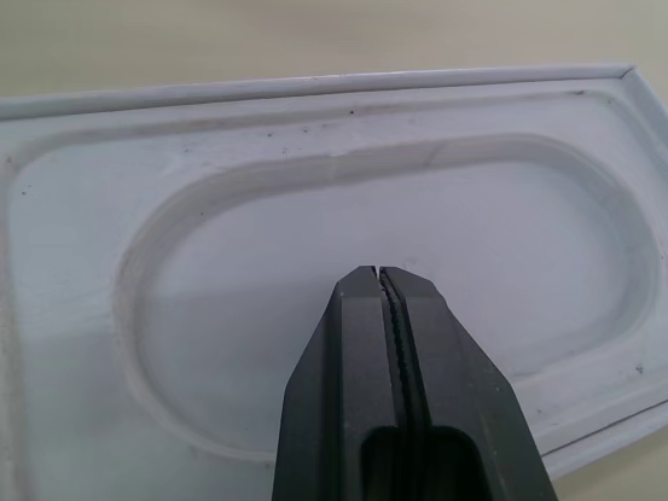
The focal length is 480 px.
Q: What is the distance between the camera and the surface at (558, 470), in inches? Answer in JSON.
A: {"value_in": 3.6}
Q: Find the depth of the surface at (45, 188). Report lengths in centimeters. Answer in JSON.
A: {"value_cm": 9.6}
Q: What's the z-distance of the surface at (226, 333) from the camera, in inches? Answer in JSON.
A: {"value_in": 3.8}
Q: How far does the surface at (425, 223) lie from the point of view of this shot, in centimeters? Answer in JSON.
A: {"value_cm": 11.9}
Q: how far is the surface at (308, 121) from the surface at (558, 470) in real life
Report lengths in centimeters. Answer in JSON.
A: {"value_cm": 9.4}
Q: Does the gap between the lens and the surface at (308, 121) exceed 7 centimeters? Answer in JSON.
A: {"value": true}
